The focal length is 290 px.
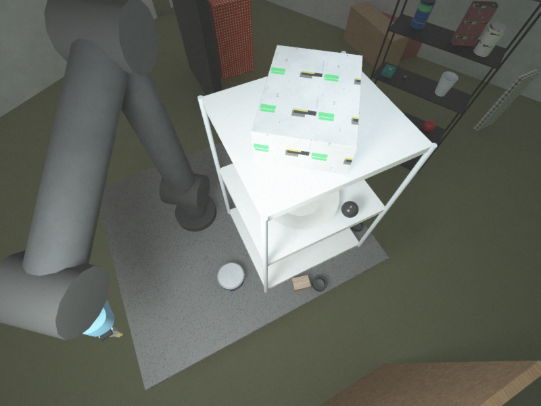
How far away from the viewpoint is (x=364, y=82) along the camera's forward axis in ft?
2.053

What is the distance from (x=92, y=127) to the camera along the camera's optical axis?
42.8 cm

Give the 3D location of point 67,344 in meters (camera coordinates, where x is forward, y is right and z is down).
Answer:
(1.460, -1.018, 0.712)

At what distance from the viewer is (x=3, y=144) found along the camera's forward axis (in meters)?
2.086

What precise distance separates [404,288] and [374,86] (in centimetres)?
133.0

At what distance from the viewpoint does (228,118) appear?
57.1cm

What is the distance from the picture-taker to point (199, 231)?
101.0cm

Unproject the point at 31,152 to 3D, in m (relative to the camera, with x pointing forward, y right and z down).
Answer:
(2.052, -1.690, -0.356)

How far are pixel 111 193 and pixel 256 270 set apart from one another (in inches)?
24.54

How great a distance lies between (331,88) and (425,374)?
37.38 inches

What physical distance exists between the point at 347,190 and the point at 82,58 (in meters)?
0.630

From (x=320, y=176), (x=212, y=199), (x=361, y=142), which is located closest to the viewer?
(x=320, y=176)

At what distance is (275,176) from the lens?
1.657 ft

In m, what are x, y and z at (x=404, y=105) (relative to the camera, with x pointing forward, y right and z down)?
(2.311, 1.063, -0.773)

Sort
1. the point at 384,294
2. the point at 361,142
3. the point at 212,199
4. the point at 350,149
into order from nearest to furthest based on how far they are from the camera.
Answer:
1. the point at 350,149
2. the point at 361,142
3. the point at 212,199
4. the point at 384,294

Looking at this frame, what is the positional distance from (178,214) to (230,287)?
31.6cm

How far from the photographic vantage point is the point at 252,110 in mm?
582

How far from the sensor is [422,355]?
1.449m

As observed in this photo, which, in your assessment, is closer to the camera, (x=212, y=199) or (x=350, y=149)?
(x=350, y=149)

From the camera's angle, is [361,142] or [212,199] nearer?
[361,142]

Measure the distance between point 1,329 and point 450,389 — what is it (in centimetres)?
199.7

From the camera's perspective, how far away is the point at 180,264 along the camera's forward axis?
95.6 centimetres
